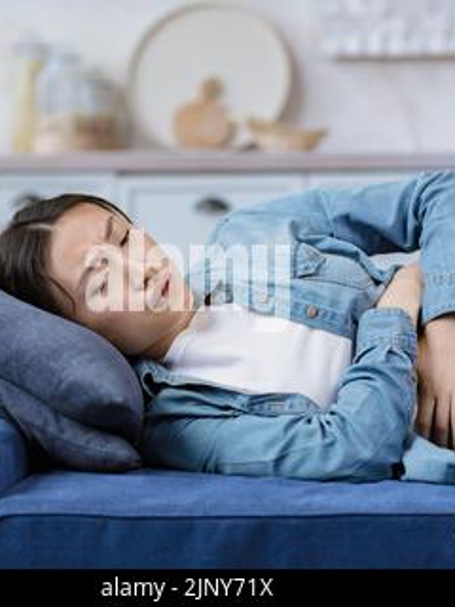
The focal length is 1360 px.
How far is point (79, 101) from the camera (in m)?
3.932
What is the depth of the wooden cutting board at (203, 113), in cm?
392.8
